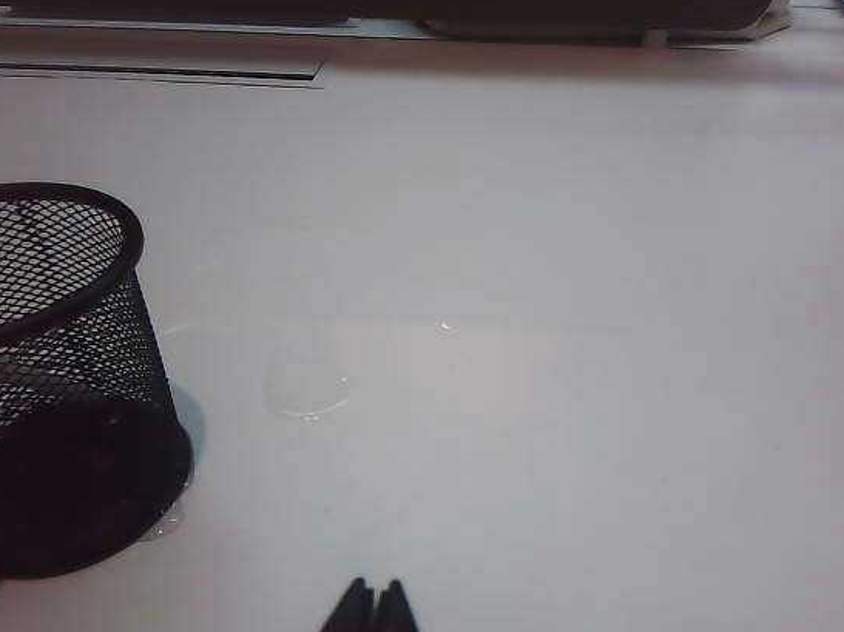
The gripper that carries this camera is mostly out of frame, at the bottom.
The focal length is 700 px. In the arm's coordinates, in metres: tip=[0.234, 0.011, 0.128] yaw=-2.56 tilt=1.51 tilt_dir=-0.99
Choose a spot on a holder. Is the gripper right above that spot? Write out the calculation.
Holder: pixel (39, 373)
Going straight down, the gripper lands: below the image
Gap right in the image ≈ -0.108 m
Gap up in the image ≈ 0.098 m
Image right, in the arm's axes = (cos(yaw), sin(yaw)) = (cos(-2.56), sin(-2.56)) = (-0.836, -0.549)
Image up, in the arm's axes = (-sin(yaw), cos(yaw)) = (0.549, -0.836)
Move = gap right × image right + gap up × image up = -0.108 × (-0.836, -0.549) + 0.098 × (0.549, -0.836) = (0.144, -0.023) m
New position = tip + move = (0.234, 0.011) + (0.144, -0.023) = (0.378, -0.012) m
Length of the move = √(0.144² + (-0.023)²) = 0.146 m
Lined up (within 0.02 m)? 0.146 ≥ 0.02, so no
